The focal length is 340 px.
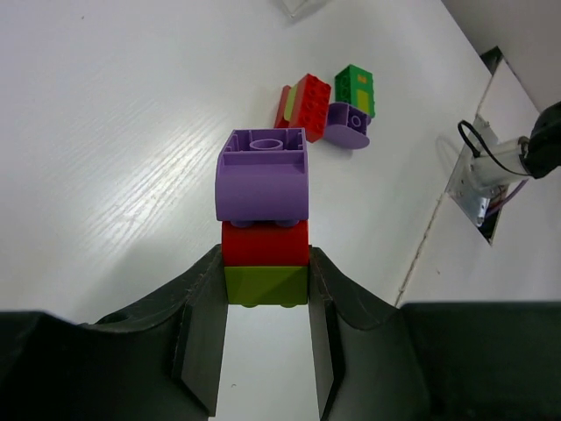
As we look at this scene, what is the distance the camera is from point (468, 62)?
64.6 cm

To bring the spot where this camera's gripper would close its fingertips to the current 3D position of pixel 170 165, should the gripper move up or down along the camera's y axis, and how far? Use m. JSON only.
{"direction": "up", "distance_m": 0.061}

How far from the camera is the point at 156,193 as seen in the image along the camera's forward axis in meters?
0.309

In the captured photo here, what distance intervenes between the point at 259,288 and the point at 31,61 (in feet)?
0.945

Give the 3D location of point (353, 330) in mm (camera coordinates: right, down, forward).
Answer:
(11, 20, 56)

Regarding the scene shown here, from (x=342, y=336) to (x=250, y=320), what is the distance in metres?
0.282

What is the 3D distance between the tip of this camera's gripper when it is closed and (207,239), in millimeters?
187

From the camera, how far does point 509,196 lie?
0.603 m

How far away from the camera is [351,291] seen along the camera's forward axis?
0.303 feet

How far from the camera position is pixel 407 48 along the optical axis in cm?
55.0

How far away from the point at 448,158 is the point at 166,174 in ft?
1.449

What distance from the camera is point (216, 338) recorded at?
0.369 ft

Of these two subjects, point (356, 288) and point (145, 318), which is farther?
point (356, 288)

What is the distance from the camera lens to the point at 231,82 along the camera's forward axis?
0.371 meters

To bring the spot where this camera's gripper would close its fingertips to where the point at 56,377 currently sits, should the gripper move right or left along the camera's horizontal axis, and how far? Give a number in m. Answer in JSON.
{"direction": "left", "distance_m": 0.020}

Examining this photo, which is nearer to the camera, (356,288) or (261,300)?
(356,288)

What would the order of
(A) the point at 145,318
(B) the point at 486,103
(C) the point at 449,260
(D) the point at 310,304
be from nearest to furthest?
(A) the point at 145,318 → (D) the point at 310,304 → (C) the point at 449,260 → (B) the point at 486,103

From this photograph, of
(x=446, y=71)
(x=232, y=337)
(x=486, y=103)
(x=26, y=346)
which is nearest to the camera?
(x=26, y=346)

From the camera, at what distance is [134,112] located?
0.312 meters

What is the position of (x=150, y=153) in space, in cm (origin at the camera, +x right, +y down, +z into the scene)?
(-12.2, -5.2, 31.3)

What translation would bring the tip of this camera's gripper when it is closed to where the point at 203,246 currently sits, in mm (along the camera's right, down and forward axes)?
(-68, 15, 172)

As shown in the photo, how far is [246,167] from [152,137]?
23.0 centimetres

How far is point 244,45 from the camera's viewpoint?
15.29 inches

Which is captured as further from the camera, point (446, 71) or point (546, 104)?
point (546, 104)

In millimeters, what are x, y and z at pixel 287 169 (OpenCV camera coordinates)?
(1, -14, 119)

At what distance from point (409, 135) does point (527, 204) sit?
0.323m

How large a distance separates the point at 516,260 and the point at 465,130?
242mm
